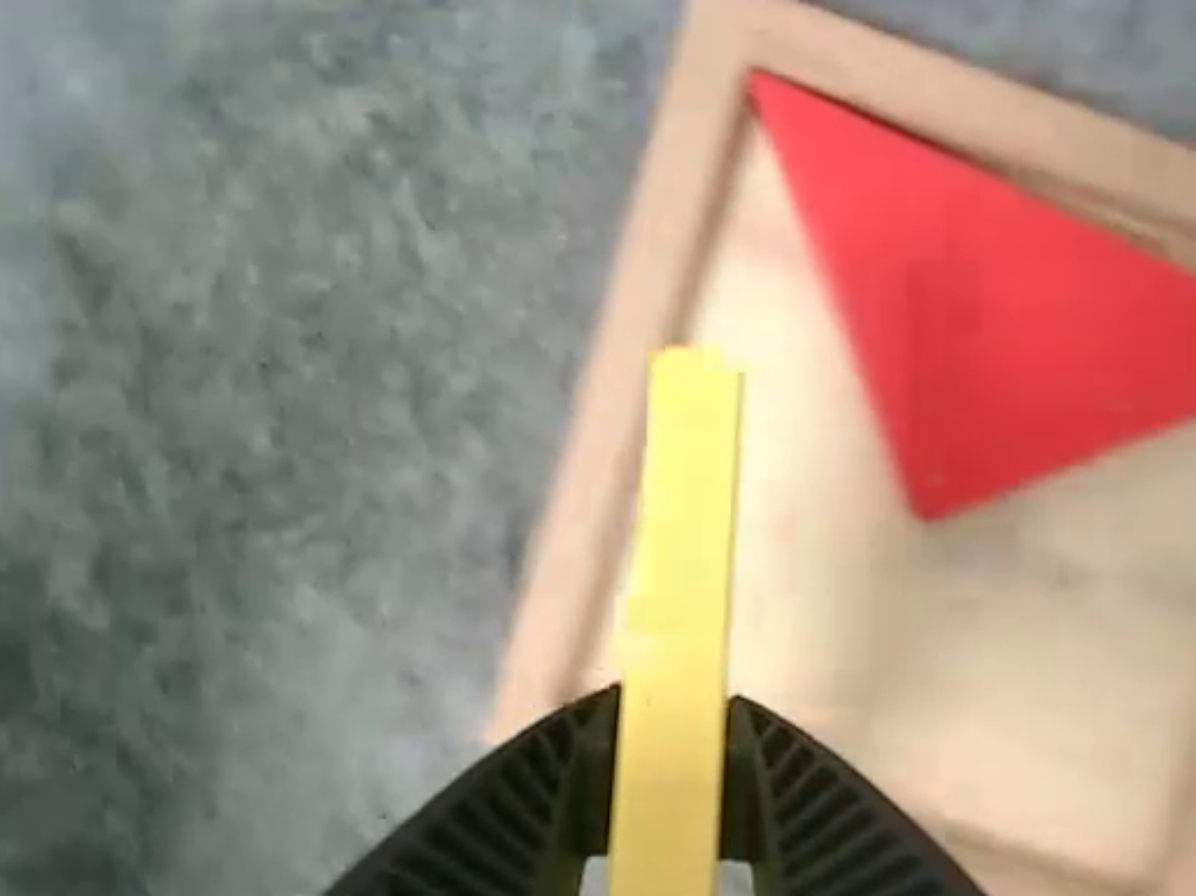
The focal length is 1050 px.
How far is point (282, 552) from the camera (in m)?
0.18
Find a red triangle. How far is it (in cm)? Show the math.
Position in the image: (1001, 324)
Endpoints: (911, 498), (1055, 205)
Size in the image = sqrt((1055 - 911)^2 + (498 - 205)^2) = 326 px
Physical size: about 4.7 cm
Depth = focal length * physical size / size in the image = 1050 * 4.7 / 326 = 15.1 cm
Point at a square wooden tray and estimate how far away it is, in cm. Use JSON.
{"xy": [599, 443], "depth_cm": 16.0}
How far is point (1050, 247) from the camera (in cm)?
15.3
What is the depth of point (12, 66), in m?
0.16
